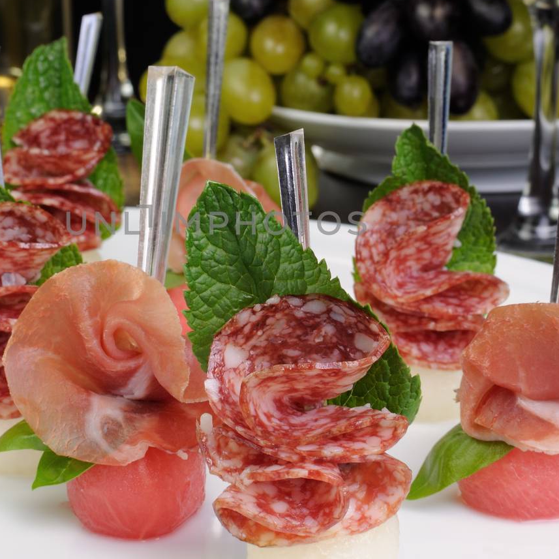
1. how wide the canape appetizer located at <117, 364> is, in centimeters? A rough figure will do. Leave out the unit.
4
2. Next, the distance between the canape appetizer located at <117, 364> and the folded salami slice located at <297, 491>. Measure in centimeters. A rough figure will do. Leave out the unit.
5
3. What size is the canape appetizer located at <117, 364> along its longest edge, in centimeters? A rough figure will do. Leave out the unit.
9
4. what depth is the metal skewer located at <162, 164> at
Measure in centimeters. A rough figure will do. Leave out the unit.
37
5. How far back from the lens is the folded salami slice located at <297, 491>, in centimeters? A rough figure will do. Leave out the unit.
33
